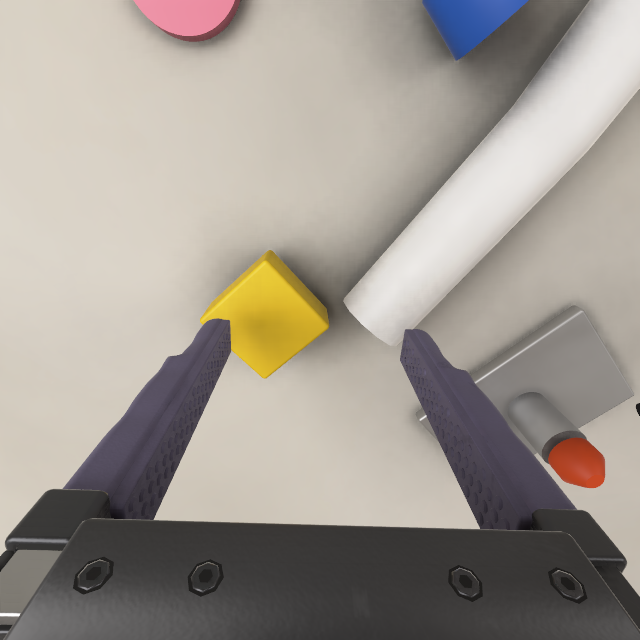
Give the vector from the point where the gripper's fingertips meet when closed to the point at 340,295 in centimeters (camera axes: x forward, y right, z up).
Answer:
(5.8, 1.4, 2.5)

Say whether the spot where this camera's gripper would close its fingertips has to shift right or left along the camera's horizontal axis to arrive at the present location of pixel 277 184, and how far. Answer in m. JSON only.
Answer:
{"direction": "left", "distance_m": 0.023}

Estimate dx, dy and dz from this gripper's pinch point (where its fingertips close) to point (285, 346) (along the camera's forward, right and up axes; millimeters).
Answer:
(26, -18, -5)

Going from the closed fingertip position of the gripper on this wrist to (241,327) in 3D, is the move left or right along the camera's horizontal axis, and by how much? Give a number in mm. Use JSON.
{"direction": "left", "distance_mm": 41}

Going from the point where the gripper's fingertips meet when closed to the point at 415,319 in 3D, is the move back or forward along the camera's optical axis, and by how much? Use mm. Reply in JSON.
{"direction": "forward", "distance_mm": 24}

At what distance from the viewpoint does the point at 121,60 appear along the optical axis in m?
0.173

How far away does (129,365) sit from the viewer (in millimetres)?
239

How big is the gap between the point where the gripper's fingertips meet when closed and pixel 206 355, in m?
0.056

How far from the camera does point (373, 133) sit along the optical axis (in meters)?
0.190

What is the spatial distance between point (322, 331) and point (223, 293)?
2.34 inches

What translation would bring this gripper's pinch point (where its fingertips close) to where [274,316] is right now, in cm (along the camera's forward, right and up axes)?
(1.9, -2.3, 1.1)

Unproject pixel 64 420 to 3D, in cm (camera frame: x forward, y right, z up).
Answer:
(25.5, -18.4, -7.2)

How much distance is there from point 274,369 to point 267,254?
6.4 centimetres

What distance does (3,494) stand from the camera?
0.917ft

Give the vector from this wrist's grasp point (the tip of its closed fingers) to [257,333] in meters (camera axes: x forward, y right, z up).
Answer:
(0.022, -0.032, 0.002)

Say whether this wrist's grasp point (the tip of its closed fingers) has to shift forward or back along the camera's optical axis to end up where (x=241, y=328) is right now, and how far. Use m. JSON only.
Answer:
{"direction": "forward", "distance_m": 0.020}

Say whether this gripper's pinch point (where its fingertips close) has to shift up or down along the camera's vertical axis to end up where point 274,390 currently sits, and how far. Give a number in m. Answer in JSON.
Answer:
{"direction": "down", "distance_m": 0.041}

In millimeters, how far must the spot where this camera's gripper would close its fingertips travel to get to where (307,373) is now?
85

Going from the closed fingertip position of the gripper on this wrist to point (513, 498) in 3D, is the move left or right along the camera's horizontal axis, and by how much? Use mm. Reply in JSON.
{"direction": "right", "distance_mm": 44}

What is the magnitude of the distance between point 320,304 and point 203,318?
6.6 centimetres
